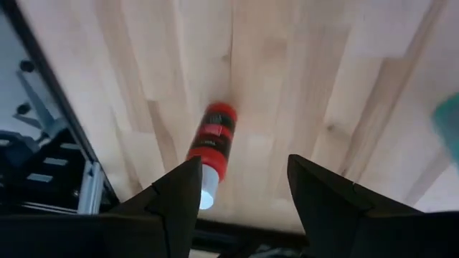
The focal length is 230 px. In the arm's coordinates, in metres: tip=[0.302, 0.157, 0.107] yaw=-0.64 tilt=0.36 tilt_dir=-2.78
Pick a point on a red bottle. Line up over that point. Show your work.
Red bottle: at (214, 142)
Spot straight below the gripper: (268, 68)
Gap right in the picture ≈ -0.035 m
Gap up in the picture ≈ -0.043 m
Picture right, in the arm's axes = (cos(yaw), sin(yaw)) = (cos(-0.64), sin(-0.64)) = (0.802, -0.597)
Picture up, in the arm's axes = (-sin(yaw), cos(yaw)) = (0.597, 0.802)
Move = gap right × picture right + gap up × picture up = -0.035 × (0.802, -0.597) + (-0.043) × (0.597, 0.802) = (-0.054, -0.014) m
Target = tip + move = (0.302, 0.157) + (-0.054, -0.014) = (0.248, 0.143) m
Distance to move = √((-0.054)² + (-0.014)²) = 0.056 m
Already lined up (within 0.02 m)? 0.056 ≥ 0.02, so no
